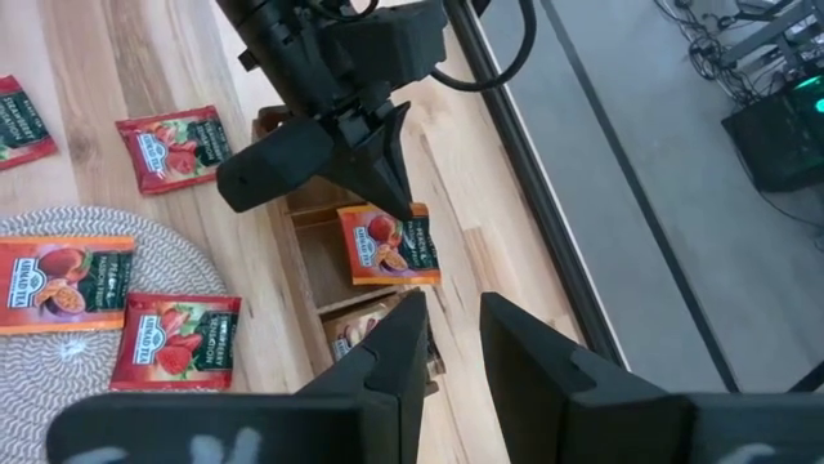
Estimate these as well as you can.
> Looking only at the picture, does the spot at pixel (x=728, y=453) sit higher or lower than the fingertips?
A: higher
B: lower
B
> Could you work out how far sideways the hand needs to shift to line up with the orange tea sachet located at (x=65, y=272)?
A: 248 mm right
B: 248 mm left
B
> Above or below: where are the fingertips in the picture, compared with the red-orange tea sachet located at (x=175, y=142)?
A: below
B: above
A
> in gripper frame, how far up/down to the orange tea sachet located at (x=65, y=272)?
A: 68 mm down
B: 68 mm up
A
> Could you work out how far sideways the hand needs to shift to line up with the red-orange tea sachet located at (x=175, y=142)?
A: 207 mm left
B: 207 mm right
A
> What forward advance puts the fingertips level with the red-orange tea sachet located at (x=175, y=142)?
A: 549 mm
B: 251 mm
B
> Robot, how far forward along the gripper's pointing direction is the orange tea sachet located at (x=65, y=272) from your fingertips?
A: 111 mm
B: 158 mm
B
